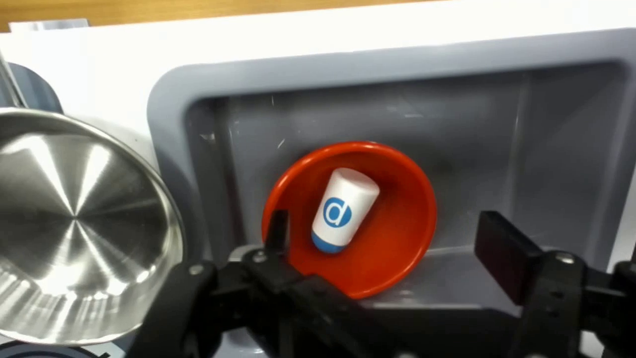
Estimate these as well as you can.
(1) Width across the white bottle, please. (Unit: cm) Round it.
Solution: 3
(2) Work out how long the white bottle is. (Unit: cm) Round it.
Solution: 6
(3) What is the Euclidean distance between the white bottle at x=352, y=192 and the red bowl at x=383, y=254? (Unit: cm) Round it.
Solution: 6
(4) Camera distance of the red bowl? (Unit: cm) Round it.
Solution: 25
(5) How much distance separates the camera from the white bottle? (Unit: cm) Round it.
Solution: 22
